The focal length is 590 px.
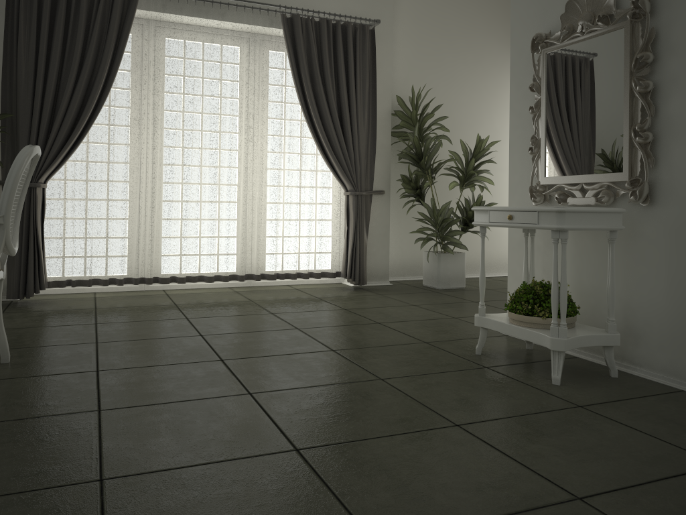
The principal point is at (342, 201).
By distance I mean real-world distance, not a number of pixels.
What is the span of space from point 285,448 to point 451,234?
406 cm

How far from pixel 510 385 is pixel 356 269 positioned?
9.93 ft

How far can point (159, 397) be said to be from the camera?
2.41 meters

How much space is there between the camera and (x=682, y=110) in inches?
106

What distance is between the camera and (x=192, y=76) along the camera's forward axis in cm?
529

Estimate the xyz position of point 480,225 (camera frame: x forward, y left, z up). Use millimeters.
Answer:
(3189, -742, -130)

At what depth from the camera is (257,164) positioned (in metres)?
5.58

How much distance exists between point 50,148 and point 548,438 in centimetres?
417

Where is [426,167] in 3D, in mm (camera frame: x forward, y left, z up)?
(5912, -834, 342)

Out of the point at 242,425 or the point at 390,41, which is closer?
the point at 242,425

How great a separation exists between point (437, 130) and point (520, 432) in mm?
4932

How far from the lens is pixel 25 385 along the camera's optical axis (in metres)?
2.55

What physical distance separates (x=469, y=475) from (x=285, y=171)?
417cm

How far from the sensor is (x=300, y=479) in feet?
5.61

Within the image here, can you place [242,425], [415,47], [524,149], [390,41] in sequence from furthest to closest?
[415,47]
[390,41]
[524,149]
[242,425]

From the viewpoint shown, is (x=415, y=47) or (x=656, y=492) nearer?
(x=656, y=492)

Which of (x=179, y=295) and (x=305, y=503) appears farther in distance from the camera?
(x=179, y=295)

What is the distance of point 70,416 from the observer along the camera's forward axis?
2189 mm

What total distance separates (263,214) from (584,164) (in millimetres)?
3230

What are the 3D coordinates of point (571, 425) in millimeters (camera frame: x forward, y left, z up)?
(2169, -836, -820)

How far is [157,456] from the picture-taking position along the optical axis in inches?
72.6

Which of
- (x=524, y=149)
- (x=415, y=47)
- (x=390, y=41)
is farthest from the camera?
(x=415, y=47)

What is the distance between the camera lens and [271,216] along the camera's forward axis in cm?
556
